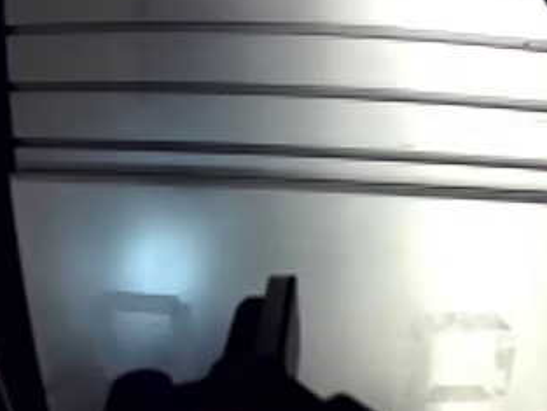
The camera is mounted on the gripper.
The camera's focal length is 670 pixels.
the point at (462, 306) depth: 57.0 centimetres.
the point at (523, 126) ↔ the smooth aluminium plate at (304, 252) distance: 21.1 centimetres.
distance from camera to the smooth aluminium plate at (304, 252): 56.5 centimetres.
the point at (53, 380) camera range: 63.7 centimetres.
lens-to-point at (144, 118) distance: 55.1 centimetres.
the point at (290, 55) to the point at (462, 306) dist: 26.2 centimetres.
